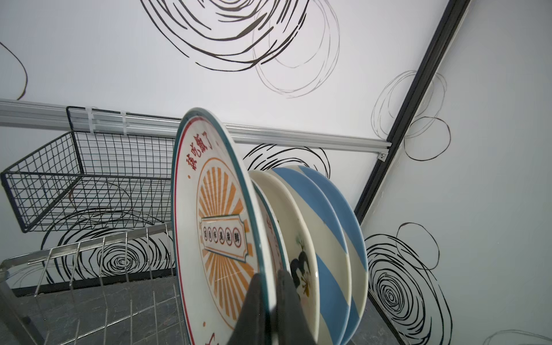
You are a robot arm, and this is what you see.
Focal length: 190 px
Need the farther of the surface at x=282, y=82 and the surface at x=331, y=154 from the camera. Tell me briefly. the surface at x=331, y=154
Depth of the surface at x=396, y=245 from the viewer? Tell me briefly. 60.0 centimeters, roughly.
In terms of distance to the camera, which is greater: the surface at x=486, y=101 or the surface at x=433, y=229? Tell me briefly. Probably the surface at x=433, y=229.
Checking: how far is the surface at x=287, y=115 from my camera right now? Tell me briefly. About 48.5 centimeters from the camera.
The surface at x=406, y=39 is how far from the camera? Tell me briefly. Somewhere near 48.0 centimeters.
